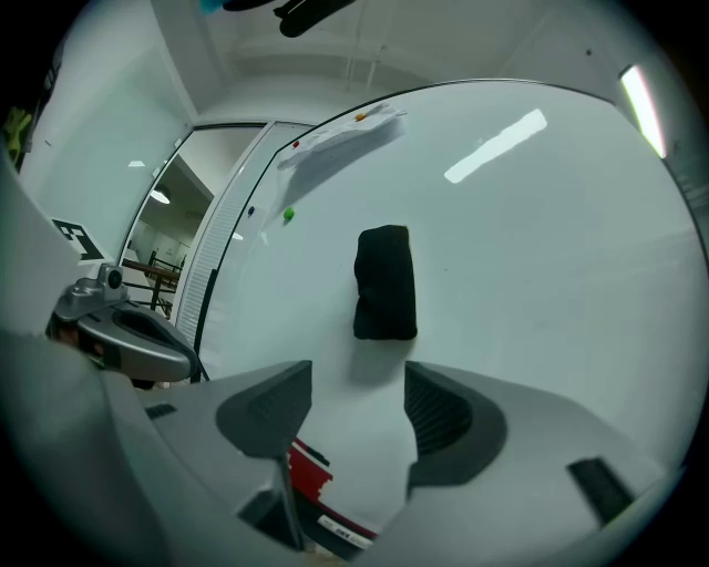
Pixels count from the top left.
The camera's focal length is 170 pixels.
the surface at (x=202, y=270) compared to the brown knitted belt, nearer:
Not visible.
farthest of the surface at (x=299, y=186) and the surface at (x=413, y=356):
The surface at (x=299, y=186).
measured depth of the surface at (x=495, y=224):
128 mm.
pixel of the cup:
Cup not found.
